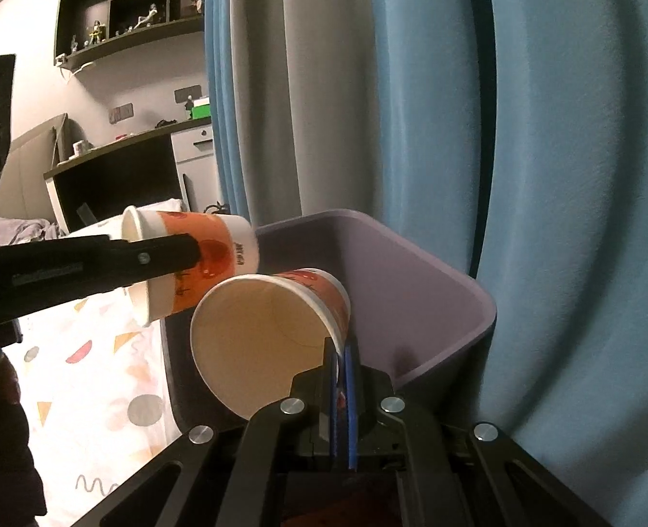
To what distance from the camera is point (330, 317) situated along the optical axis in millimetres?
114

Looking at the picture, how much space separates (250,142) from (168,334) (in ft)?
1.048

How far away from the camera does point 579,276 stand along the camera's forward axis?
0.117m

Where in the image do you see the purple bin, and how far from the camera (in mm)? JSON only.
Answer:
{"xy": [437, 274], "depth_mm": 230}

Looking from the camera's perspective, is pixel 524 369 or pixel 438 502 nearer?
pixel 438 502

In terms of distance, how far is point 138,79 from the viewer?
1.301 m

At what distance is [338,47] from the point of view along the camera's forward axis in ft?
0.877

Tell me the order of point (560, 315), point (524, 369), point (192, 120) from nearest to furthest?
point (560, 315) → point (524, 369) → point (192, 120)

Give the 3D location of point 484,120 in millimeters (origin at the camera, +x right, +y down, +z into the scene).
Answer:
(114, -105, 174)

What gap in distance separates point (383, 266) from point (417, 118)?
15.1 cm

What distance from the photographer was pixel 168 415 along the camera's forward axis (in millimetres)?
160

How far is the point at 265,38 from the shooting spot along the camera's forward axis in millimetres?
330

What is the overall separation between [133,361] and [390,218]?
29.9cm

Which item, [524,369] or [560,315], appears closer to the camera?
[560,315]

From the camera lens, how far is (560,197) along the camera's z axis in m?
0.114

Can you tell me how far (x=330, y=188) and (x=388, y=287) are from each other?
0.145m

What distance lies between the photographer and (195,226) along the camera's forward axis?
0.157 m

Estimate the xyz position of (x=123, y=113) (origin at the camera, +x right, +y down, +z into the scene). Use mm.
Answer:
(-1255, -939, 1363)
